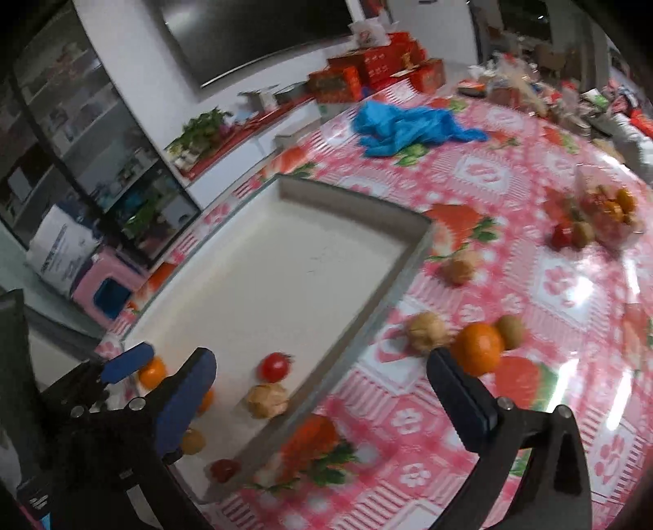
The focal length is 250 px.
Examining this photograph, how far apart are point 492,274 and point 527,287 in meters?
0.036

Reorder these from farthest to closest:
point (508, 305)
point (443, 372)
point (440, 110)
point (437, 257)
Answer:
point (440, 110), point (437, 257), point (508, 305), point (443, 372)

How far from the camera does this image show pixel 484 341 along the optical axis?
0.128 meters

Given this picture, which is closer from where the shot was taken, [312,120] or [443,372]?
[443,372]

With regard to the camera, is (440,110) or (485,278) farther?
(440,110)

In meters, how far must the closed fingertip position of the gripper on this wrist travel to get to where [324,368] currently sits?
0.060

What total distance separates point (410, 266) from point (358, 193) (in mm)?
99

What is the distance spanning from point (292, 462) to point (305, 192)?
0.274 meters

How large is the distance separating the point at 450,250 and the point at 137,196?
59.70 inches

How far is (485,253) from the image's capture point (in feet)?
0.633

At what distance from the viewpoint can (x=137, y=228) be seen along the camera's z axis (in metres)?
1.143

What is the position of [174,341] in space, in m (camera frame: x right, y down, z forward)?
(-0.161, 0.070, 0.238)

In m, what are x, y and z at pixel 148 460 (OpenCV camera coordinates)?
(-0.045, 0.048, 0.041)

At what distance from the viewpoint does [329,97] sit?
1.500m

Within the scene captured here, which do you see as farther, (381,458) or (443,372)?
(381,458)

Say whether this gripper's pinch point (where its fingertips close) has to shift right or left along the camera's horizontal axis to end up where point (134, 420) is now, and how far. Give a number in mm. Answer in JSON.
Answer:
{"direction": "left", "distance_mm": 61}

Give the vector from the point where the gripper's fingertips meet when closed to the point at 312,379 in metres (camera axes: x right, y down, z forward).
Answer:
(-0.007, 0.039, 0.049)

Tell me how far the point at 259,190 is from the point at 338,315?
0.625ft

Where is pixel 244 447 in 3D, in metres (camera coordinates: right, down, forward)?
(-0.059, 0.132, 0.158)

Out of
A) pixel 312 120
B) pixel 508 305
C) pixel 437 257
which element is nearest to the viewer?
pixel 508 305

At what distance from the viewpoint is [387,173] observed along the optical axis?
29.4 centimetres

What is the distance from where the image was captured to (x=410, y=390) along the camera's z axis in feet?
0.507

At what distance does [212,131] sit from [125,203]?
69.5 cm

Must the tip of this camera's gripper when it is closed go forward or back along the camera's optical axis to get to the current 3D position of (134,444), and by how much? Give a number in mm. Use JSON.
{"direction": "back", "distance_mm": 84}

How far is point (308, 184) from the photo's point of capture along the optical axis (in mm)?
272

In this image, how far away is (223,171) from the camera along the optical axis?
138.1cm

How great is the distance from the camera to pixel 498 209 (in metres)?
0.213
